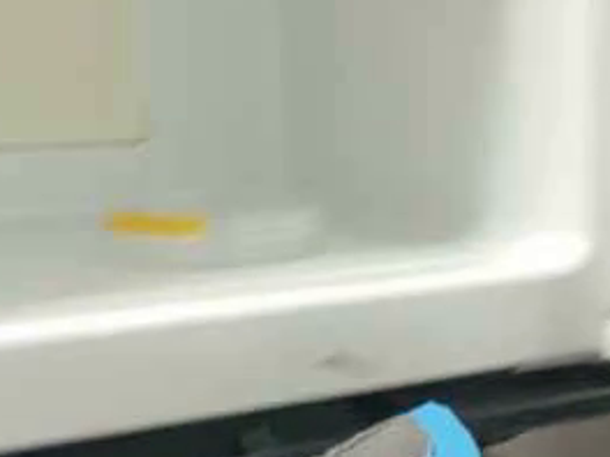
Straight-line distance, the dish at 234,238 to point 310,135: 20.4 cm.
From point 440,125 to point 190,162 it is 17.7 cm.
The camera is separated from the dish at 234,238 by 38.2 cm.
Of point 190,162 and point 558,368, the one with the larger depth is point 190,162.
